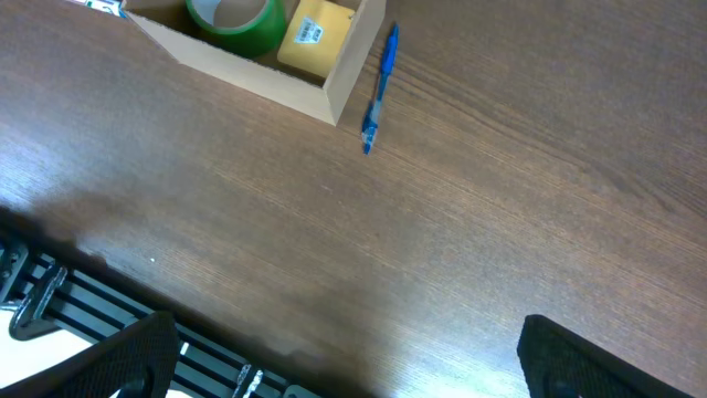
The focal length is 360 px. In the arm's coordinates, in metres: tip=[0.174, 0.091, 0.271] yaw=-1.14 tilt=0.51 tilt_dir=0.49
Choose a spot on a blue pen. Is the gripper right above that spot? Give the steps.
Blue pen: at (388, 58)
Spot straight below the gripper: (360, 252)
Error right in the picture: about 0.029 m
Error up in the picture: about 0.208 m
Picture right, in the arm's axes = (cos(yaw), sin(yaw)) = (cos(-1.14), sin(-1.14)) = (0.418, -0.909)
Picture up, in the arm's axes = (-sin(yaw), cos(yaw)) = (0.909, 0.418)
Move = error right * picture right + error up * picture up = 0.029 * (0.418, -0.909) + 0.208 * (0.909, 0.418) = (0.201, 0.061) m
New position = tip + move = (0.174, 0.091) + (0.201, 0.061) = (0.375, 0.152) m
Distance to move = sqrt(0.201^2 + 0.061^2) = 0.210 m
Lined up (within 0.02 m)? 0.210 >= 0.02, so no
